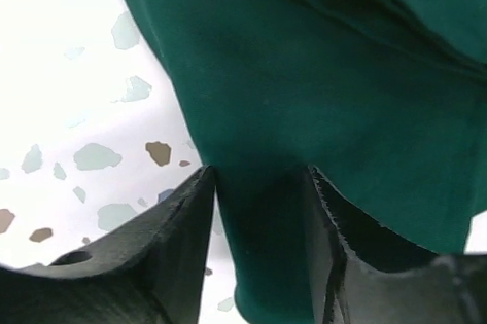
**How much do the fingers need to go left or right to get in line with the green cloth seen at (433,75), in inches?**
3.3 in to the right.

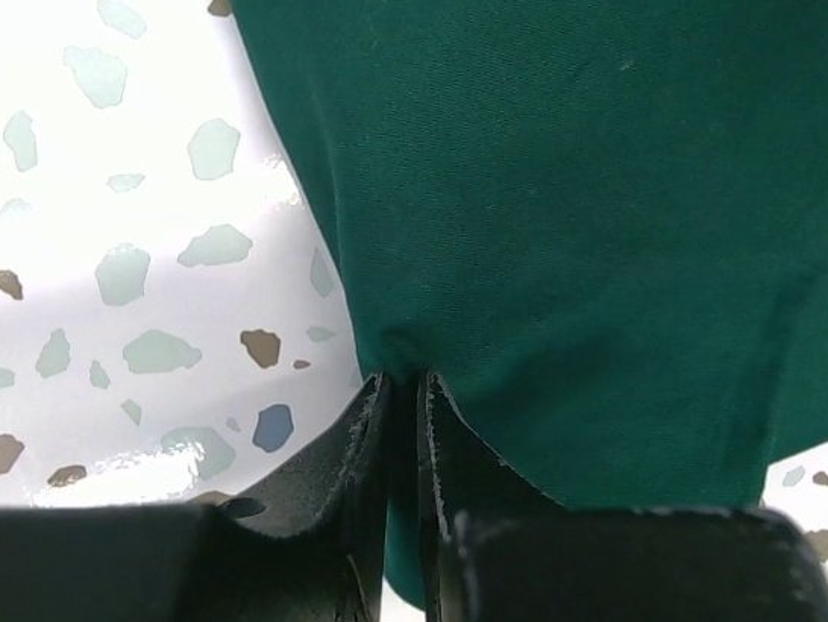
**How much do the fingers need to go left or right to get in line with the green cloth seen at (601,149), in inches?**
2.2 in to the right.

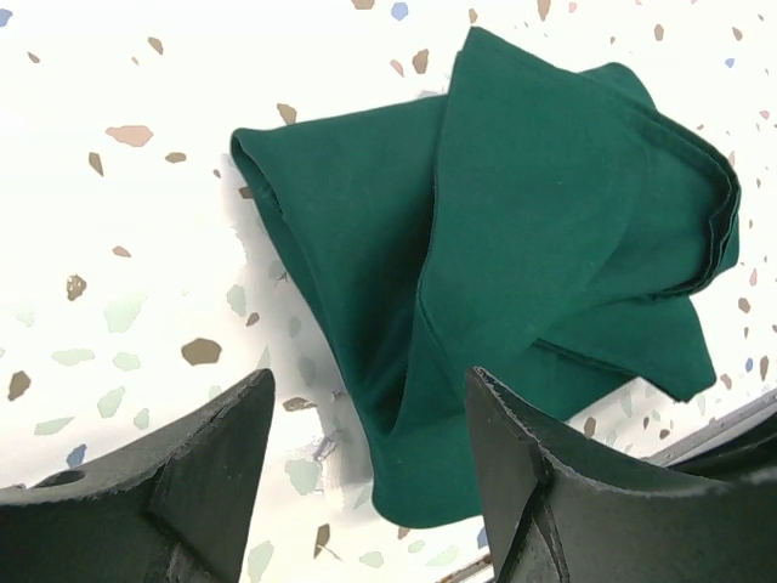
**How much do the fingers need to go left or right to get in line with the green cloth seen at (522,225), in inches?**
2.7 in to the right.

